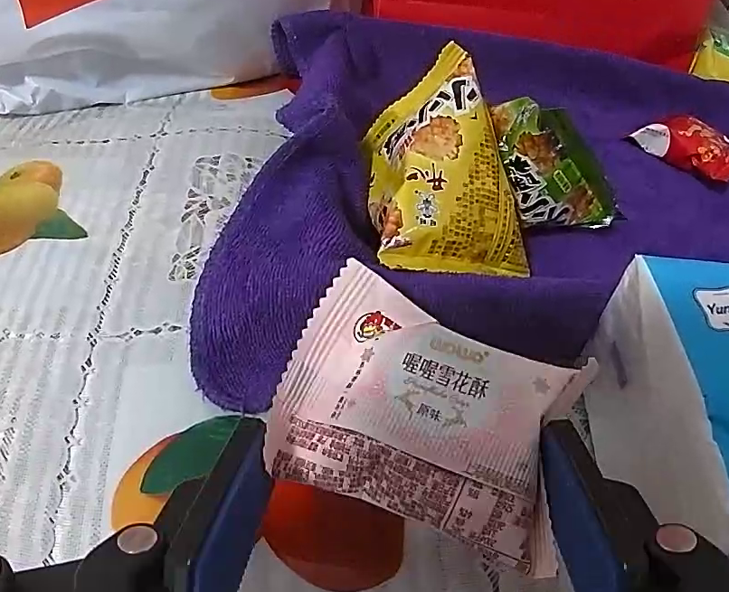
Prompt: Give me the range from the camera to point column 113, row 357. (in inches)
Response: The depth is 6.8 in.

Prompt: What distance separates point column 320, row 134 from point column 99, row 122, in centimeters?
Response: I get 15.7 cm.

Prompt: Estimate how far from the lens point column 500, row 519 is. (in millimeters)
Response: I'd estimate 106 mm.

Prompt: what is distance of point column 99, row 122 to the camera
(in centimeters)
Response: I'd say 26.8 cm.

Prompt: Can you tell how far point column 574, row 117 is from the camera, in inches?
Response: Its depth is about 11.7 in.

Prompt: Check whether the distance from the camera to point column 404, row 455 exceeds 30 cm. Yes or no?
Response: No.

